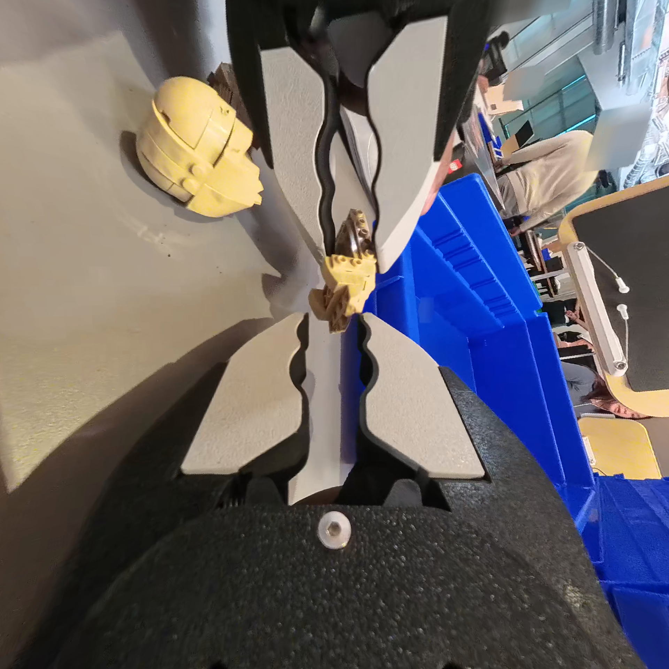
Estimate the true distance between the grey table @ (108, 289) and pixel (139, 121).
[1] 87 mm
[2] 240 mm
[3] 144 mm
1

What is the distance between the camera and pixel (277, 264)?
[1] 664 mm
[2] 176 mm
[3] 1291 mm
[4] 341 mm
2

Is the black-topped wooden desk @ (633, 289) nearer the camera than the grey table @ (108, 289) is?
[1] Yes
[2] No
2

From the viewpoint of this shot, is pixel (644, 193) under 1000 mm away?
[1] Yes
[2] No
1

